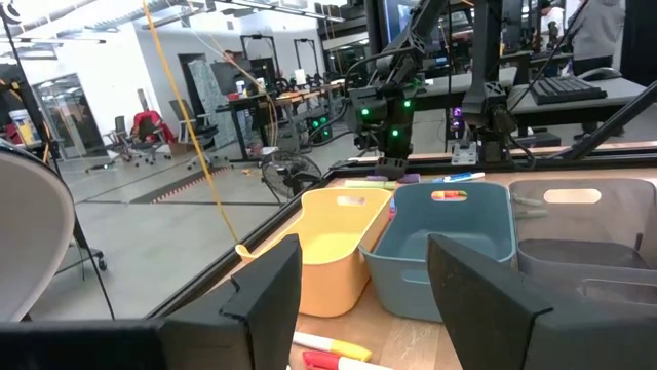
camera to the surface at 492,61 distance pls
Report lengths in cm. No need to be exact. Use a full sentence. The surface at 492,61 has a depth from the camera of 63 cm.
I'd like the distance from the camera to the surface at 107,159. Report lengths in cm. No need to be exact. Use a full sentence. The surface at 107,159 sits 474 cm from the camera.
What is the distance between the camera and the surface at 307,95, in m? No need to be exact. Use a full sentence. The distance from the camera to the surface at 307,95 is 3.82 m.
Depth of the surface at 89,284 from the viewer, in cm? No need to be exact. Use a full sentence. Along the camera's viewing axis, the surface at 89,284 is 204 cm out.
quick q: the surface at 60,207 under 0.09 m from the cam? no
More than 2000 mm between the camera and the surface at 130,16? yes
